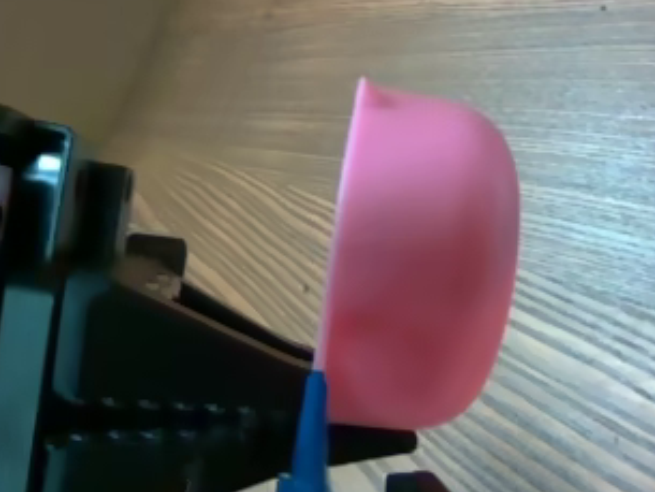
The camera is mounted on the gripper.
- depth to the spot at column 217, row 402: 0.13 metres
- further back: the spot at column 542, row 314 or the spot at column 78, row 327: the spot at column 542, row 314
- sensor-to-spot at column 570, row 389 distance: 0.25 metres
- the spot at column 196, row 256 camera distance: 0.50 metres
- the spot at column 190, row 140 z-depth: 0.59 metres
- the spot at column 33, row 147 distance from viewpoint: 0.13 metres
- the spot at column 78, row 327 / the spot at column 542, row 314 distance: 0.20 metres
